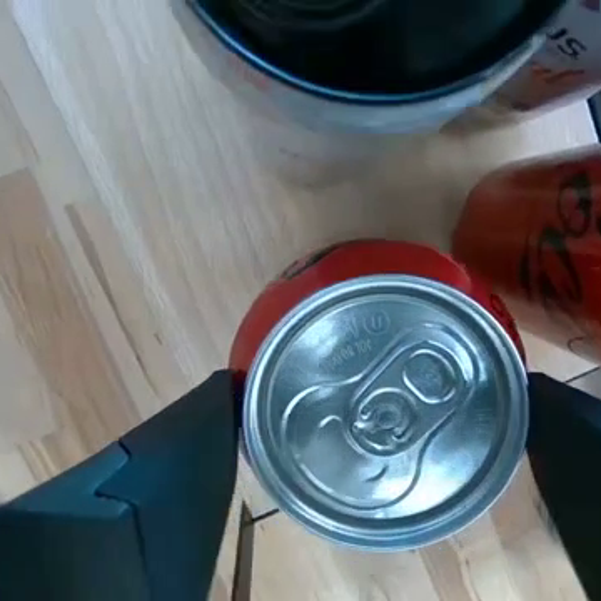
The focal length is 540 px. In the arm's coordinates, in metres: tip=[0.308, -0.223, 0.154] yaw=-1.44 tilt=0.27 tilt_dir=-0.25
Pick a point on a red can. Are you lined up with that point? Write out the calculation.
Red can: at (381, 409)
Going straight down, the gripper lands at: (394, 394)
Offset right in the picture ≈ -0.004 m
Offset up in the picture ≈ 0.000 m
Picture right, in the arm's axes = (cos(yaw), sin(yaw)) = (cos(-1.44), sin(-1.44)) = (0.130, -0.991)
Picture up, in the arm's axes = (-sin(yaw), cos(yaw)) = (0.991, 0.130)
Move = offset right × picture right + offset up × picture up = -0.004 × (0.130, -0.991) + 0.000 × (0.991, 0.130) = (-0.001, 0.004) m
Goal = tip + move = (0.308, -0.223) + (-0.001, 0.004) = (0.307, -0.219) m
Distance to move = √((-0.001)² + 0.004²) = 0.004 m
Lined up (within 0.02 m)? 0.004 < 0.02, so yes
